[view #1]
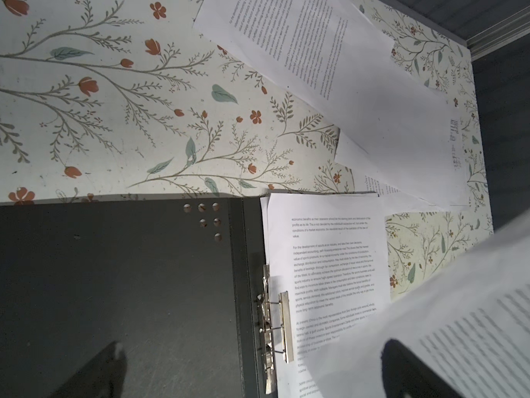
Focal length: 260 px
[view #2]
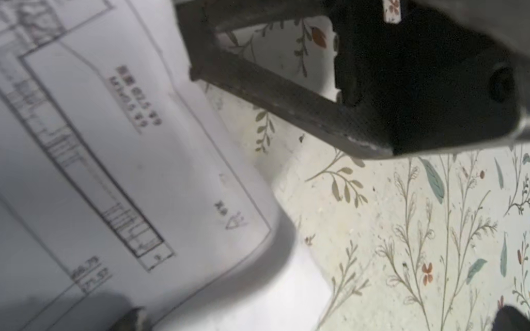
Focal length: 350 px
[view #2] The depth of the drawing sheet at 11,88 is 8.9 cm.
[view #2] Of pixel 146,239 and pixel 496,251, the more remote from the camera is pixel 496,251.
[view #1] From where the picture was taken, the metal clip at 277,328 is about 27.4 cm away.
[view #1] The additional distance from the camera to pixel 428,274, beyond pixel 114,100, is 22.3 cm.
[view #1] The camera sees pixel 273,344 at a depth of 28.5 cm.
